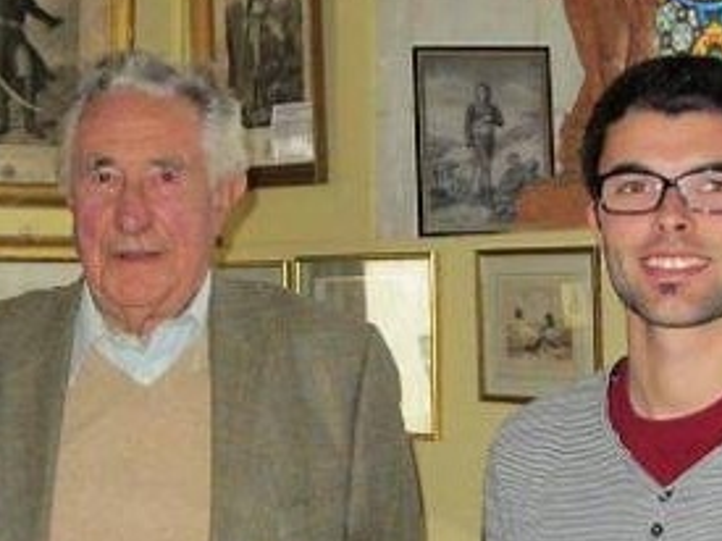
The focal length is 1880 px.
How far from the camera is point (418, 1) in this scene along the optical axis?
3706mm

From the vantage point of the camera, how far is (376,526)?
93.5 inches

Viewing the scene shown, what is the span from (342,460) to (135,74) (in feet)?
1.75

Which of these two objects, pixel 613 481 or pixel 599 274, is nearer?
pixel 613 481

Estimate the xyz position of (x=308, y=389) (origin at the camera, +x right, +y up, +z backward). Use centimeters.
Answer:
(-6, -15, -230)

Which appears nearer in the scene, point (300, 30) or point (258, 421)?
point (258, 421)

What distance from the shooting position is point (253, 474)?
222cm

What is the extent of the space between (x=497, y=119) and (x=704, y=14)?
48cm

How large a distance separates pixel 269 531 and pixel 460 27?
173cm

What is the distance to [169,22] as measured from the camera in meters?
3.99

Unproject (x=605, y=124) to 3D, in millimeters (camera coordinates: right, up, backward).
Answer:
(228, 136, -1748)

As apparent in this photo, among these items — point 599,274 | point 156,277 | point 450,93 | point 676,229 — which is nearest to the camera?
point 676,229

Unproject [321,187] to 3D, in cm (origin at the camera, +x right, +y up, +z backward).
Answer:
(-8, 17, -389)

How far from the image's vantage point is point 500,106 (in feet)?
12.1

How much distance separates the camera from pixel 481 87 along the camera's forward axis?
3.69 meters

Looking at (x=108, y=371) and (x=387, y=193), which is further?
(x=387, y=193)

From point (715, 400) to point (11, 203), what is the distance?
2.08 m

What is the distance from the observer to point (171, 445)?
2228 millimetres

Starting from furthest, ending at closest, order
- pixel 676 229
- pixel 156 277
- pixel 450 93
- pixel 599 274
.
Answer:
pixel 450 93, pixel 599 274, pixel 156 277, pixel 676 229

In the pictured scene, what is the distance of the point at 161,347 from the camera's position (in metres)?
2.28

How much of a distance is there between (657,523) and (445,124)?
6.81 ft

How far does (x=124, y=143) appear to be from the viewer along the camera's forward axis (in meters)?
2.24

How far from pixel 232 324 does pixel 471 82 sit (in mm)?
1498
